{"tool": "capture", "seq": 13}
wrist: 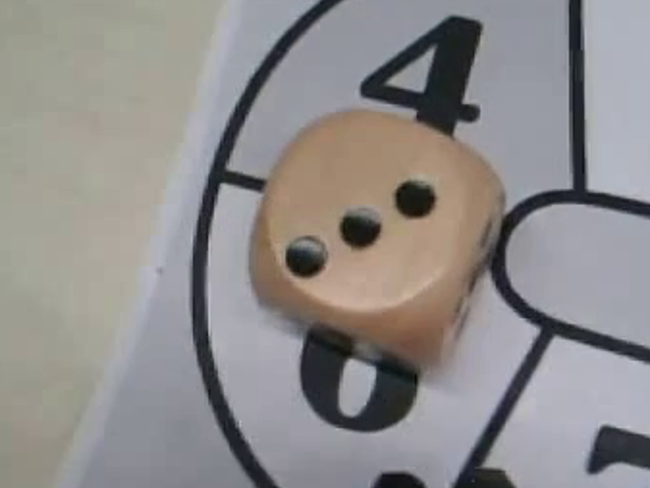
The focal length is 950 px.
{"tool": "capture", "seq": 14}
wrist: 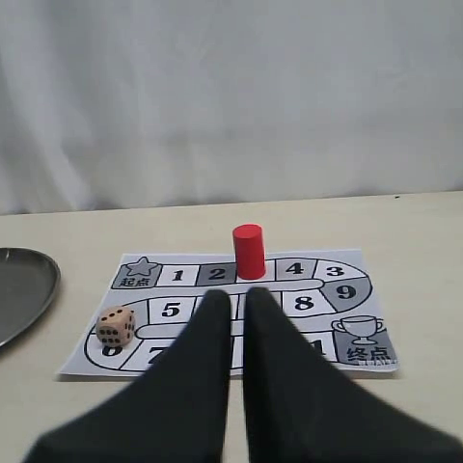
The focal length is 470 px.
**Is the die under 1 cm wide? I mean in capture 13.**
No

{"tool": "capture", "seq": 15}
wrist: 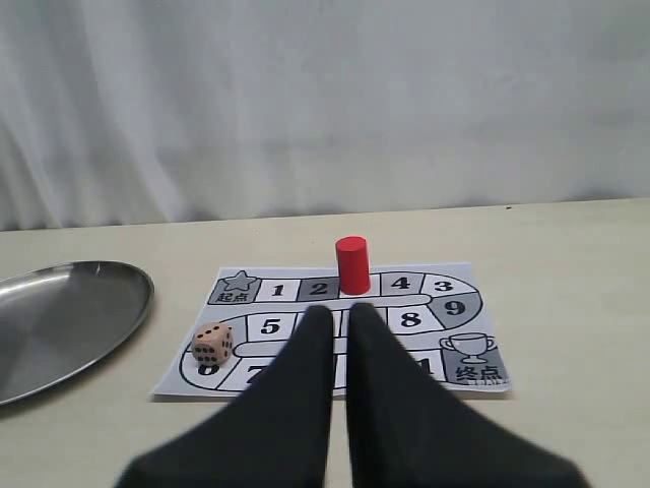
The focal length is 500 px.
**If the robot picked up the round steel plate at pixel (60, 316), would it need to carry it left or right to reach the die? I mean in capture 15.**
Right

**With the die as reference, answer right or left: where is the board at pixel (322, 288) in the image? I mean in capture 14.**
Right

